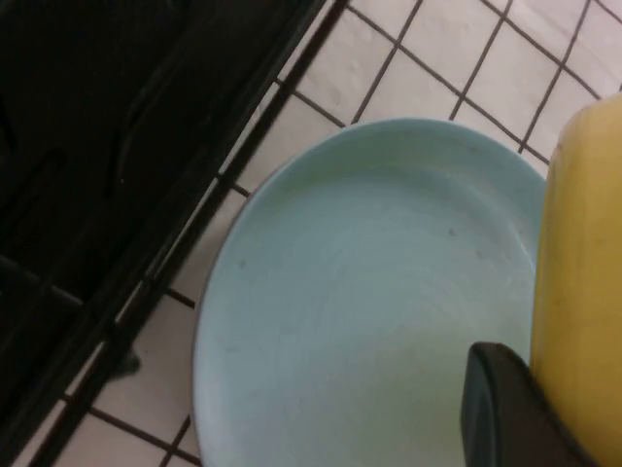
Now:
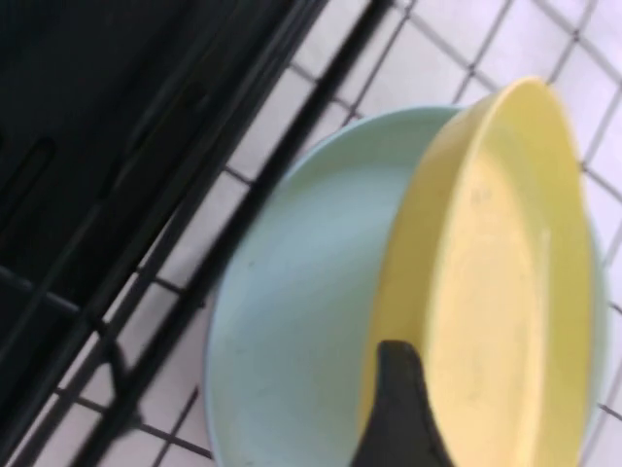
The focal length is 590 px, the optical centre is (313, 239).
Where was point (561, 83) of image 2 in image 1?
[549, 108]
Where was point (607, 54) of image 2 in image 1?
[594, 82]
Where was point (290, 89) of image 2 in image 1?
[289, 110]
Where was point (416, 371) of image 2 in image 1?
on the gripper
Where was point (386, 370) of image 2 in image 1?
on the gripper
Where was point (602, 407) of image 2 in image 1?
hidden
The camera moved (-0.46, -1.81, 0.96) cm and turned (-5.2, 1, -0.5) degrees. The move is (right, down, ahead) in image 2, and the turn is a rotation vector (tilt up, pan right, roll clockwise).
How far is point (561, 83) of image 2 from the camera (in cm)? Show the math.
Same point in image 1: (549, 108)
Lens distortion: small
With the camera's turn undone = (549, 108) rotated by (5.2, -1, 0.5) degrees = (544, 54)
Parallax in y = 54 − 83 = -29 px
Pixels from centre = 54 − 239 = -185 px
Depth = (focal length × move down − pixels from centre × move ahead) ÷ parallax = (590 × (-1.81) − (-185) × 0.96) ÷ (-29) = (-1067.9 − (-177.6)) ÷ (-29) = -890.3 ÷ (-29) = 30.7 cm
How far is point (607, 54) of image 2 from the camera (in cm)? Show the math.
Same point in image 1: (594, 82)
Lens distortion: small
With the camera's turn undone = (594, 82) rotated by (5.2, -1, 0.5) degrees = (591, 27)
Parallax in y = 27 − 54 = -27 px
Pixels from centre = 27 − 239 = -212 px
Depth = (focal length × move down − pixels from centre × move ahead) ÷ parallax = (590 × (-1.81) − (-212) × 0.96) ÷ (-27) = (-1067.9 − (-203.52)) ÷ (-27) = -864.38 ÷ (-27) = 32.0 cm
